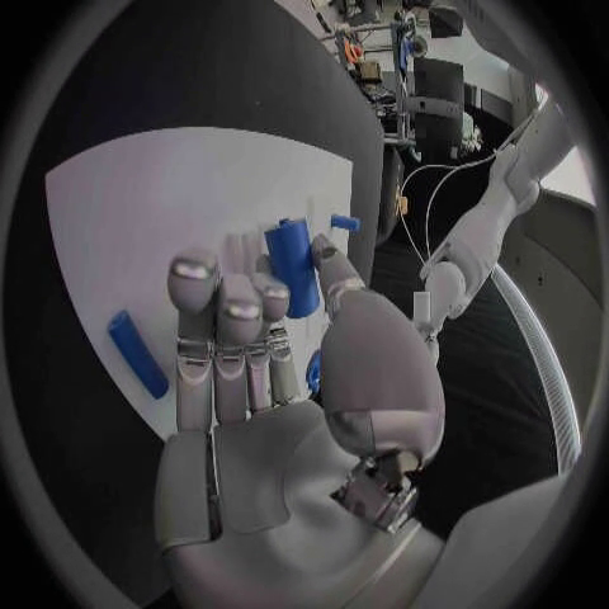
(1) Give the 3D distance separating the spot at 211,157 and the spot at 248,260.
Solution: 3.0 inches
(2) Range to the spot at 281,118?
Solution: 5.2 inches
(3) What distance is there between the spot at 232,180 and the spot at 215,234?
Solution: 1.4 inches
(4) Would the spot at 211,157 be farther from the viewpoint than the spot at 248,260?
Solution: nope
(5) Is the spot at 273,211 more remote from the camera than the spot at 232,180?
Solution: yep
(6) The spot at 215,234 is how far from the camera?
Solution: 4.5 inches
